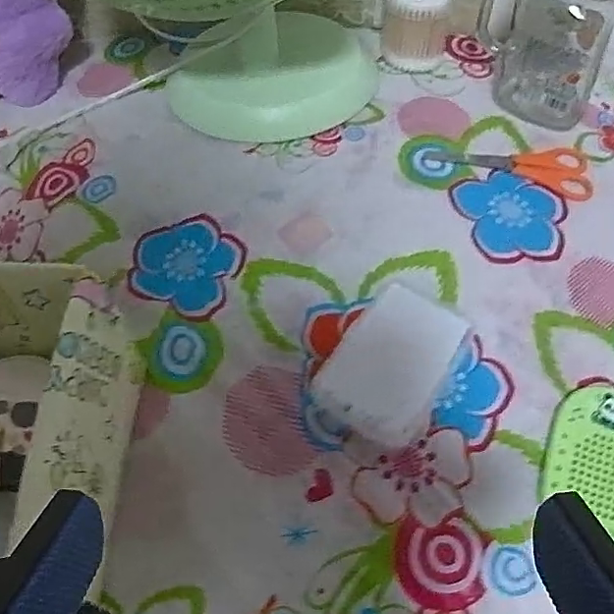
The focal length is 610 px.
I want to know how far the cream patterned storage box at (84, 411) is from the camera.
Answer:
0.249 meters
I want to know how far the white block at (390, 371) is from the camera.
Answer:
0.304 meters
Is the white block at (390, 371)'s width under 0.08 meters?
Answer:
yes
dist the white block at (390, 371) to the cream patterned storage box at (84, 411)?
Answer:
0.150 meters
